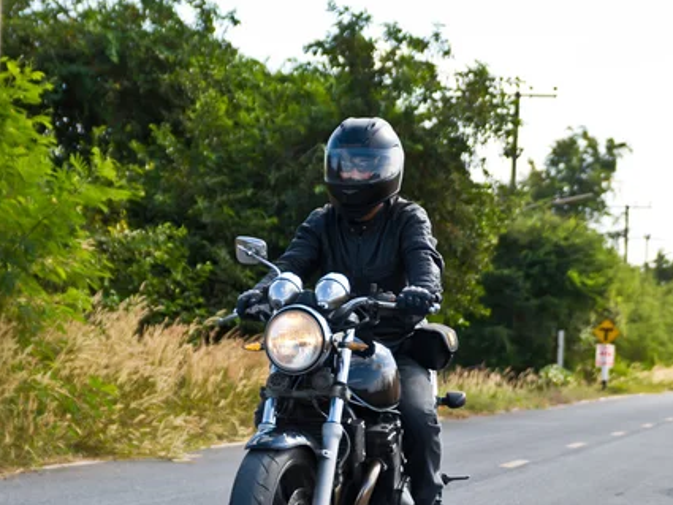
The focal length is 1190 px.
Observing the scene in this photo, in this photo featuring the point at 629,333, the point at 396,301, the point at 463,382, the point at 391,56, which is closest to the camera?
the point at 396,301

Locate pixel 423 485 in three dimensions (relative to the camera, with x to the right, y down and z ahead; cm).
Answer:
(39, 104, 535)

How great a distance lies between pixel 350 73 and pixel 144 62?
805 centimetres

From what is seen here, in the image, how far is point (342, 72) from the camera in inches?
841

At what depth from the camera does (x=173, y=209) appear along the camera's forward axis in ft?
70.3

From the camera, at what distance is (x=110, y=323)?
13.5m

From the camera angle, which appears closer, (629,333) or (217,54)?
(217,54)

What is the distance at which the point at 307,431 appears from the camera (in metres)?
4.83

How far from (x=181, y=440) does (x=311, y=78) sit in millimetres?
12087

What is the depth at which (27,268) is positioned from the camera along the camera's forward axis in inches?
437

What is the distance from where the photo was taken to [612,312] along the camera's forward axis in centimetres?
4831

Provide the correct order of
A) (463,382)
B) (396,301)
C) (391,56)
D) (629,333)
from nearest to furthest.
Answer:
(396,301)
(391,56)
(463,382)
(629,333)

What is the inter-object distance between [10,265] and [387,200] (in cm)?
634

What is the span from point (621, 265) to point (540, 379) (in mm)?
17646

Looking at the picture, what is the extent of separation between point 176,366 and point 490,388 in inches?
524

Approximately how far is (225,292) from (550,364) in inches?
815

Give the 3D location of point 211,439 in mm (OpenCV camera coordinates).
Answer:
(-1456, 2175, 13854)

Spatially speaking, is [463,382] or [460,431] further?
[463,382]

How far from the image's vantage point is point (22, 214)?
11.0m

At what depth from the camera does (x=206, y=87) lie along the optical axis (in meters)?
26.1

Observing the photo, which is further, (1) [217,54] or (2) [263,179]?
(1) [217,54]

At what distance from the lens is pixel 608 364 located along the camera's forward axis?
138 feet

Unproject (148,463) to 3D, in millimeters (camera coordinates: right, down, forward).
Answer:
(-1826, 2041, 11516)
